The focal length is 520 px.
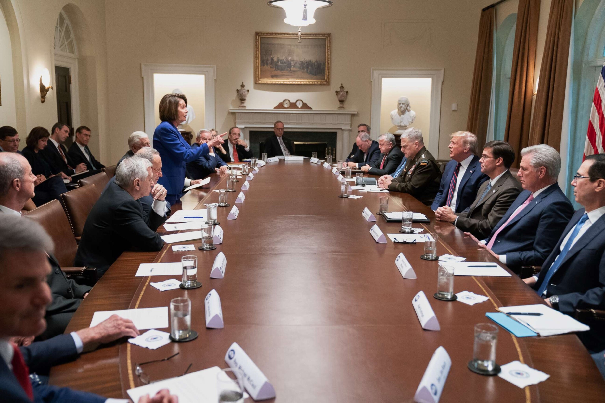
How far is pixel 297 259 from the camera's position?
262 centimetres

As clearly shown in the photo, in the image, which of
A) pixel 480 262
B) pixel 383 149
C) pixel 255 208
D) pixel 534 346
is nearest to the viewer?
pixel 534 346

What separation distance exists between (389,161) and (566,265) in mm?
4468

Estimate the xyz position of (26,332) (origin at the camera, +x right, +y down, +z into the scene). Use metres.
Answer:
(-0.57, 0.27, 1.08)

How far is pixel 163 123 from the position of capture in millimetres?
4801

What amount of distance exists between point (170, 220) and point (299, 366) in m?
2.21

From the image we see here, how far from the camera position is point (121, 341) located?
1.70m

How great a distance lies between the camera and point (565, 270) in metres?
2.64

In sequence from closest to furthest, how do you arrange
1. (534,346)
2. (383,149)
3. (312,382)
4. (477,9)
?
(312,382)
(534,346)
(383,149)
(477,9)

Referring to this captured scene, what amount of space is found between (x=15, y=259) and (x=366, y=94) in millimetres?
10381

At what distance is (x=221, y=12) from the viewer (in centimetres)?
1062

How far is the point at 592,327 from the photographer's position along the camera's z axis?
7.64 feet

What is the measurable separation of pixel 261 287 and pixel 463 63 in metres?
9.79

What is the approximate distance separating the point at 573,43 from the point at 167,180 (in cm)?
536

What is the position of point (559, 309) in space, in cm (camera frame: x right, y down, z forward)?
(118, 50, 239)

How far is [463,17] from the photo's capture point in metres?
10.6

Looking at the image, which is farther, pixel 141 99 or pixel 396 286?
pixel 141 99

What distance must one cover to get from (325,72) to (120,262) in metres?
8.91

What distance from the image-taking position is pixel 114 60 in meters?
10.7

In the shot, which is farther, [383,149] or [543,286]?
[383,149]

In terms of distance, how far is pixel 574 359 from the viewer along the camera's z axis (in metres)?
1.65

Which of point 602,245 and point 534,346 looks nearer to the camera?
point 534,346

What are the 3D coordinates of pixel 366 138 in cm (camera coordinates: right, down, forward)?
(107, -105, 863)
